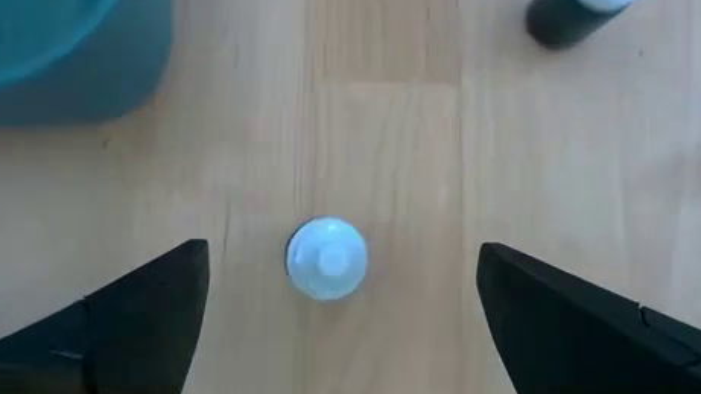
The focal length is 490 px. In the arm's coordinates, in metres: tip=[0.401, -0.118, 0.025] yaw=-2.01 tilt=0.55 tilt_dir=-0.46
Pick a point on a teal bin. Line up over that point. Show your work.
Teal bin: at (29, 43)
Spot straight below the gripper: (341, 262)
Error right in the picture ~ -0.089 m
Error up in the picture ~ 0.064 m
Picture right, in the arm's axes = (cos(yaw), sin(yaw)) = (cos(-2.01), sin(-2.01)) = (-0.425, -0.905)
Picture up, in the arm's axes = (-sin(yaw), cos(yaw)) = (0.905, -0.425)
Move = error right * picture right + error up * picture up = -0.089 * (-0.425, -0.905) + 0.064 * (0.905, -0.425) = (0.096, 0.053) m
Target = tip + move = (0.401, -0.118) + (0.096, 0.053) = (0.497, -0.065) m
Length of the move = sqrt(0.096**2 + 0.053**2) = 0.110 m
Lined up to begin with (within 0.02 m)? 0.110 >= 0.02, so no
